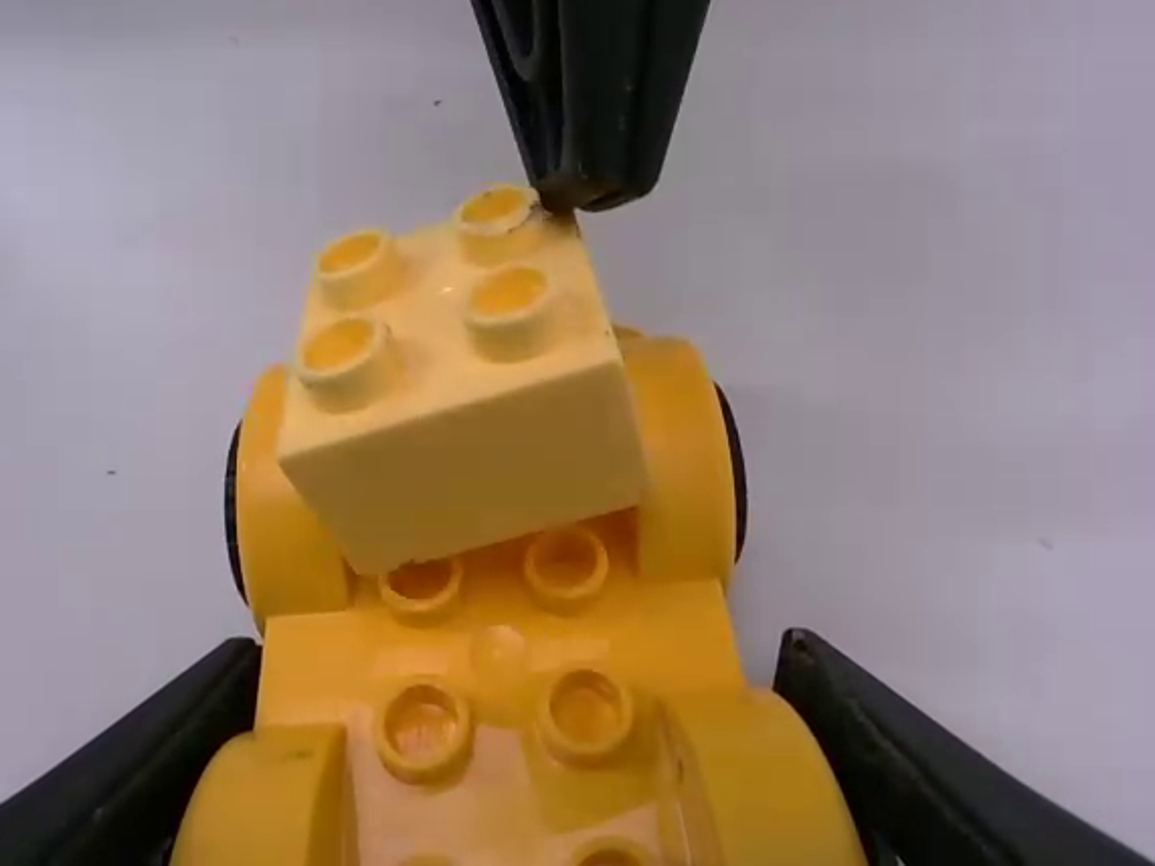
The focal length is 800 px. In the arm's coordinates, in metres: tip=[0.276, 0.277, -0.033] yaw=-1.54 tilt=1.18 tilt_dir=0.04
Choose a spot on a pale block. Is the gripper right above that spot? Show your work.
Pale block: at (468, 448)
Spot straight below the gripper: (520, 680)
Error right in the picture: about -0.005 m
Error up in the picture: about 0.009 m
Picture right, in the arm's axes = (cos(yaw), sin(yaw)) = (cos(-1.54), sin(-1.54)) = (0.031, -1.000)
Picture up, in the arm's axes = (-sin(yaw), cos(yaw)) = (1.000, 0.031)
Move = error right * picture right + error up * picture up = -0.005 * (0.031, -1.000) + 0.009 * (1.000, 0.031) = (0.009, 0.005) m
New position = tip + move = (0.276, 0.277) + (0.009, 0.005) = (0.285, 0.282) m
Distance to move = sqrt(0.009^2 + 0.005^2) = 0.010 m
Lined up (within 0.02 m)? 0.010 < 0.02, so yes
